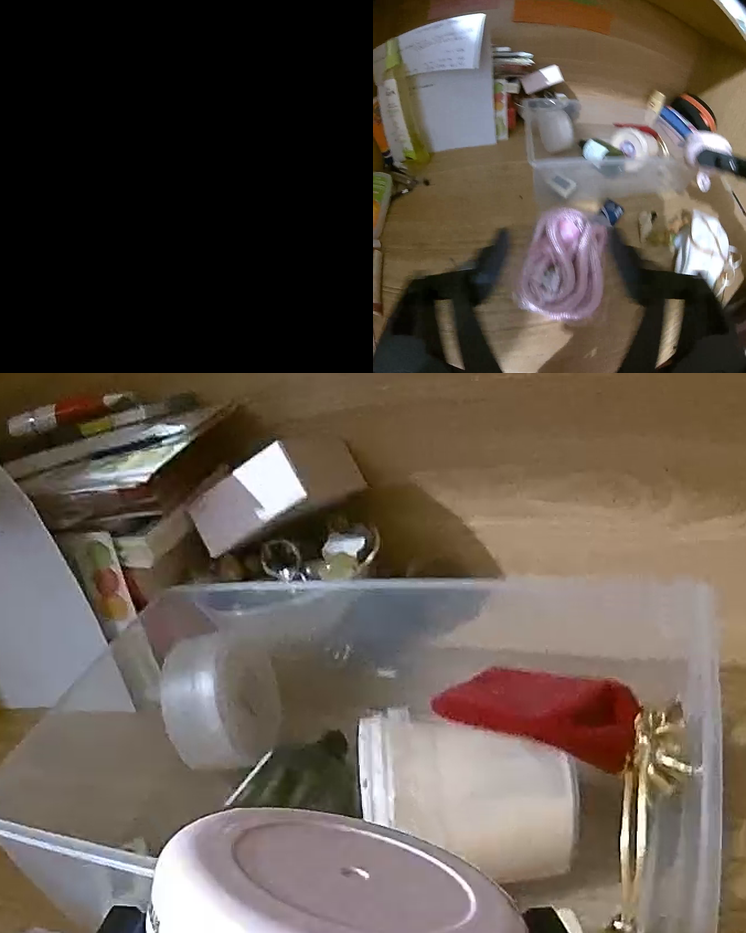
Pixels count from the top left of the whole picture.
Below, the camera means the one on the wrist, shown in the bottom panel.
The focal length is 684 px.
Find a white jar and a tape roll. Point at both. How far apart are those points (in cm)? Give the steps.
White jar: at (473, 799), depth ≈ 20.4 cm
Tape roll: at (218, 699), depth ≈ 28.5 cm
Offset in the image plane ≈ 9.7 cm
Depth offset = 28.5 - 20.4 = 8.1 cm
Straight-line distance = √(offset in the image plane² + depth offset²) = √(9.7² + 8.1²) = 12.6 cm
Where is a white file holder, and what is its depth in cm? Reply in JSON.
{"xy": [20, 594], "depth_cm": 36.7}
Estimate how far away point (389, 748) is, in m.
0.210
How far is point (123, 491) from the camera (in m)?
0.315
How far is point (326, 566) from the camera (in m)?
0.344
